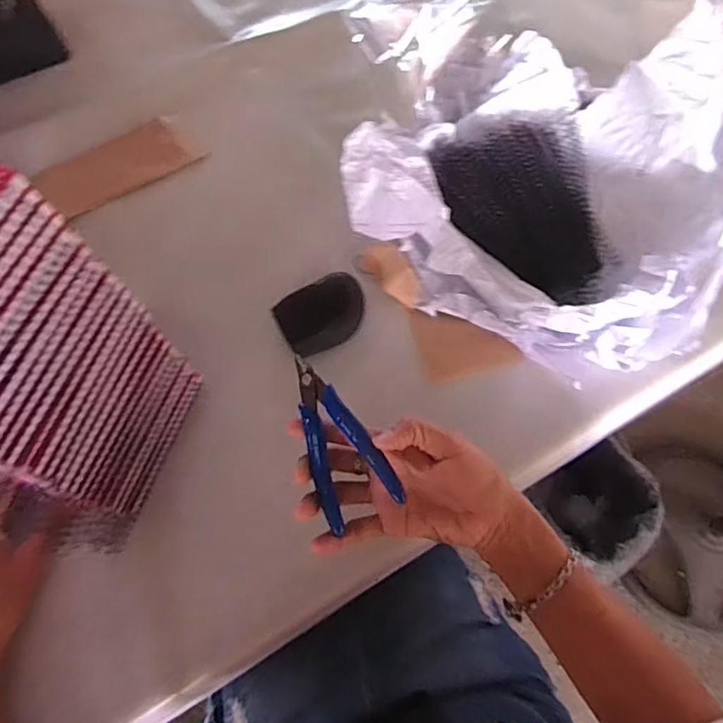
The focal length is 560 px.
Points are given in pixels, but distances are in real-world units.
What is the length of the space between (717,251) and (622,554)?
22.62 inches

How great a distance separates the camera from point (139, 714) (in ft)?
1.32

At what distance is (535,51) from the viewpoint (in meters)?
0.53

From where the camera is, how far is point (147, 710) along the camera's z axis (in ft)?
1.33

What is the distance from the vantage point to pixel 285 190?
611 mm

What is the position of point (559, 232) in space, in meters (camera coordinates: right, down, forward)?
(0.181, -0.118, 0.517)

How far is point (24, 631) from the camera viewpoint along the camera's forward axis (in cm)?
40.3

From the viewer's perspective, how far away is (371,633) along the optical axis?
1.822 feet

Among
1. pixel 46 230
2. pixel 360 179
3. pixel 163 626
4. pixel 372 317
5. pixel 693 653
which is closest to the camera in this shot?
pixel 46 230

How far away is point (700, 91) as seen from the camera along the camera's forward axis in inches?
18.18

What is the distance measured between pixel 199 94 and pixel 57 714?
25.02 inches

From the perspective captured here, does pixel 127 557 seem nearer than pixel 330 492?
No

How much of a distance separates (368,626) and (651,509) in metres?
0.56

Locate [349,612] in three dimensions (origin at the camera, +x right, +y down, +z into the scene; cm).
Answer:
(-1.2, 25.8, 57.8)

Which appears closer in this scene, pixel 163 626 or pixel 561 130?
pixel 163 626

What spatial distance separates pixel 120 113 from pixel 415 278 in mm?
424

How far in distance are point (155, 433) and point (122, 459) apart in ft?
0.13

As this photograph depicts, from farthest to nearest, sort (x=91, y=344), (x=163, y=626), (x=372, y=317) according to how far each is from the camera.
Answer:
(x=372, y=317), (x=163, y=626), (x=91, y=344)

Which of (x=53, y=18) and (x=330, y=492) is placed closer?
(x=330, y=492)

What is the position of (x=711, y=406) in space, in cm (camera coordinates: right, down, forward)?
(74.7, 9.7, 120.2)

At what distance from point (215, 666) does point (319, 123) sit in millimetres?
552

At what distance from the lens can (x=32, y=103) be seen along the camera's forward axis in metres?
0.67

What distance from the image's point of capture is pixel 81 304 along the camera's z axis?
0.34 meters
